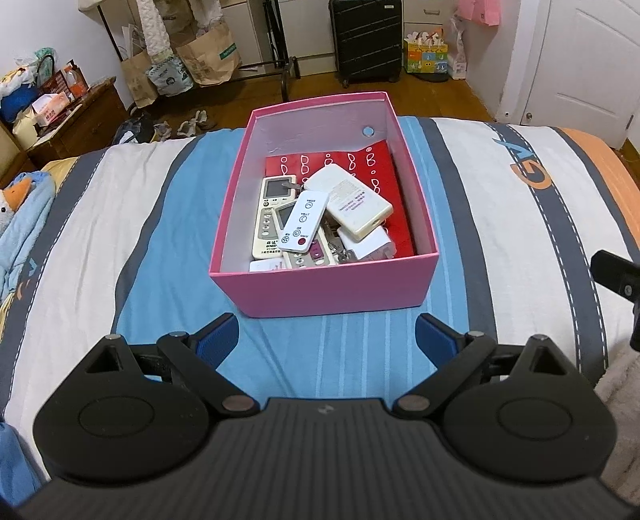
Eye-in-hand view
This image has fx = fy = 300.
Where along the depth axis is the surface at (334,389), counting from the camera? 0.27 m.
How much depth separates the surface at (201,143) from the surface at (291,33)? 0.77 m.
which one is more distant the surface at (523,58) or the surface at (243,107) The surface at (243,107).
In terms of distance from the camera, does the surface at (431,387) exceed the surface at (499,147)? No.
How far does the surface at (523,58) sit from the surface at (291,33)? 1.20 m.
